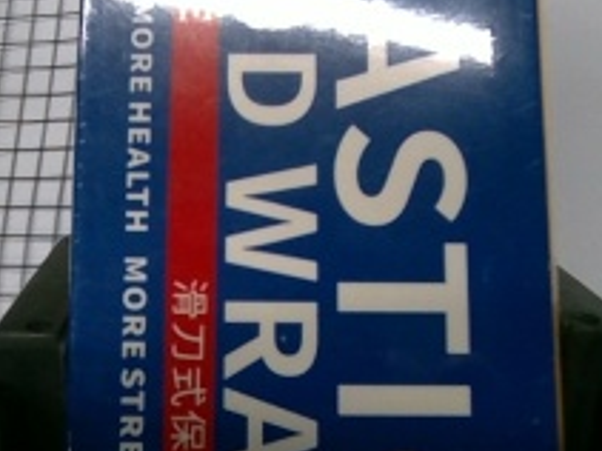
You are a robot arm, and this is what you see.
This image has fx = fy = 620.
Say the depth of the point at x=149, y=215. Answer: 6.6 cm from the camera.
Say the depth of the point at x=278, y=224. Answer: Depth: 6.7 cm.
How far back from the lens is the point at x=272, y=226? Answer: Approximately 6.7 cm.
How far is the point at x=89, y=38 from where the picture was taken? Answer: 6.7 cm, roughly.
